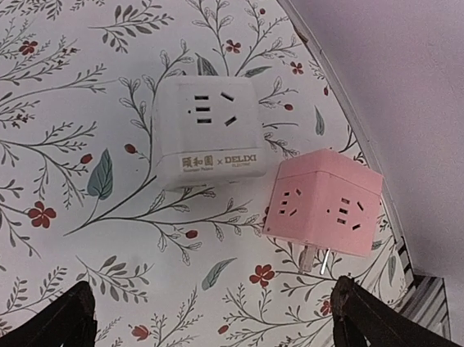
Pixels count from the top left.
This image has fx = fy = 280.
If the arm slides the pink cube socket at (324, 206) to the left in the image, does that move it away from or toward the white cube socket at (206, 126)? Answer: toward
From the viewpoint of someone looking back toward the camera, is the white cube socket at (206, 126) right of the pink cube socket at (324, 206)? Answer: yes
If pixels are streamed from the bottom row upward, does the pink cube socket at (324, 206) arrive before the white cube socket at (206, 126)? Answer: yes
